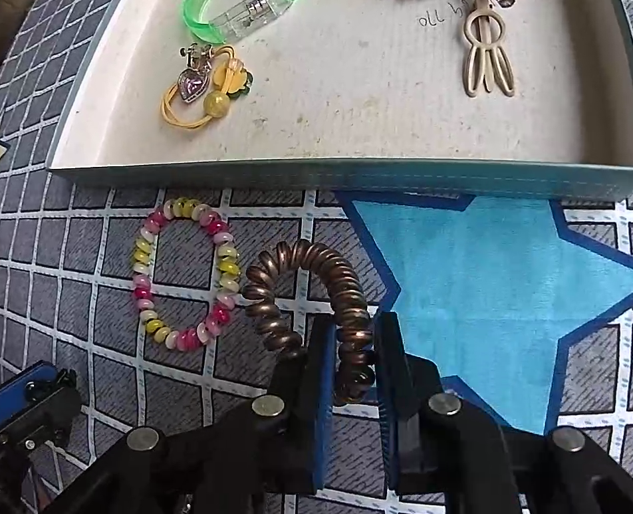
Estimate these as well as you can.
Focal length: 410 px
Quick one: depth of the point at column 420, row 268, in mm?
152 millimeters
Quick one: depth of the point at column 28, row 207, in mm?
261 millimeters
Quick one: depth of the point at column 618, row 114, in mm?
119 millimeters
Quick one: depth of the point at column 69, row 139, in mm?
210 millimeters
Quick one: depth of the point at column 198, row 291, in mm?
185 millimeters
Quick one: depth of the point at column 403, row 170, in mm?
130 millimeters
